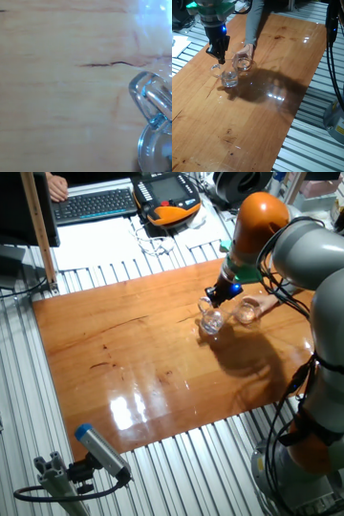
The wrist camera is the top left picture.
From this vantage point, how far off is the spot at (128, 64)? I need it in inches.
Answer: About 15.0 in.
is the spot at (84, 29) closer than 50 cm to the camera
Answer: Yes
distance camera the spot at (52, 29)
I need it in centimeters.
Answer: It's 40.3 cm away.
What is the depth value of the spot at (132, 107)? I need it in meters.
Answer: I'd say 0.382 m.
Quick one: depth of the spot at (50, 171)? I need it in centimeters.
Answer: It's 41.1 cm away.
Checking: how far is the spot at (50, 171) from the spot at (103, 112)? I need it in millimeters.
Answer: Around 92 mm, point to point.
